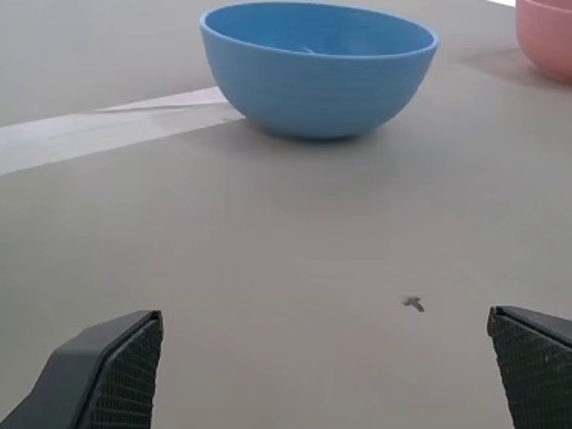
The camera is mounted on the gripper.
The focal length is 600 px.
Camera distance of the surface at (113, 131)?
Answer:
35.1 centimeters
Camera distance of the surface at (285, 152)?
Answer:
34.0 centimeters
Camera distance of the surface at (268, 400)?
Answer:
17.1 centimeters
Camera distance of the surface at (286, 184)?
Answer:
30.4 centimeters
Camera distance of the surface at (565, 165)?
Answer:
35.5 centimeters
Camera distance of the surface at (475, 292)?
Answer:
22.9 centimeters
